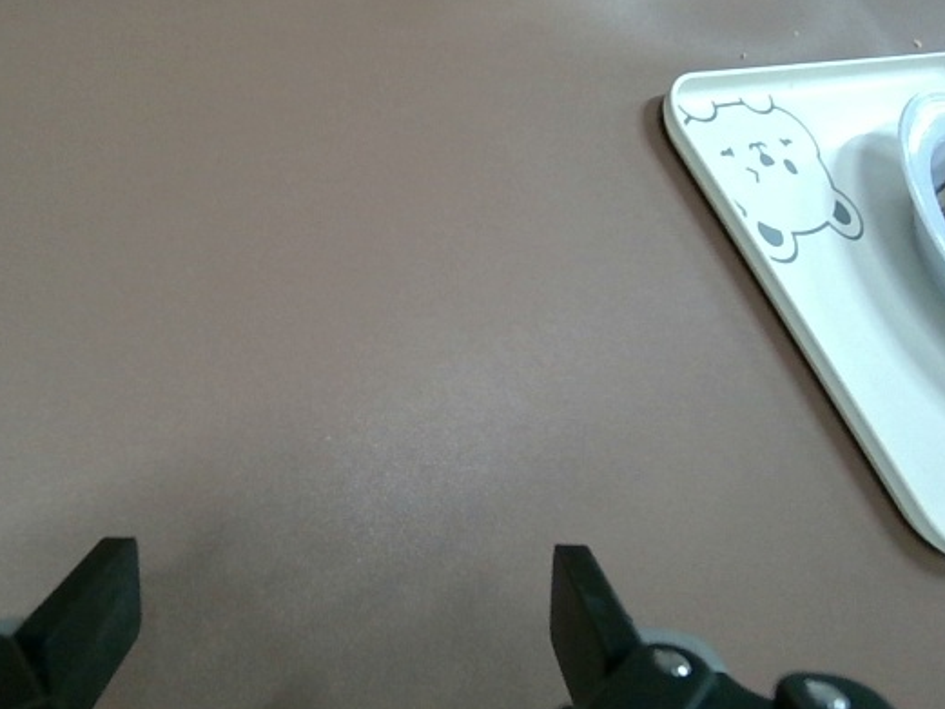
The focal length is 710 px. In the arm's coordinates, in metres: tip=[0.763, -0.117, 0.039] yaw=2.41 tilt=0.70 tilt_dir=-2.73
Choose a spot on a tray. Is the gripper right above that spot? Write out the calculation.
Tray: at (791, 149)
Going straight down, the gripper lands at: (310, 607)
Offset right in the image ≈ 0.257 m
Offset up in the image ≈ 0.240 m
Image right, in the arm's axes = (cos(yaw), sin(yaw)) = (cos(2.41), sin(2.41)) = (-0.744, 0.668)
Image up, in the arm's axes = (-sin(yaw), cos(yaw)) = (-0.668, -0.744)
Move = offset right × image right + offset up × image up = 0.257 × (-0.744, 0.668) + 0.240 × (-0.668, -0.744) = (-0.352, -0.007) m
New position = tip + move = (0.763, -0.117) + (-0.352, -0.007) = (0.411, -0.124) m
Distance to move = √((-0.352)² + (-0.007)²) = 0.352 m
Lined up (within 0.02 m)? 0.352 ≥ 0.02, so no
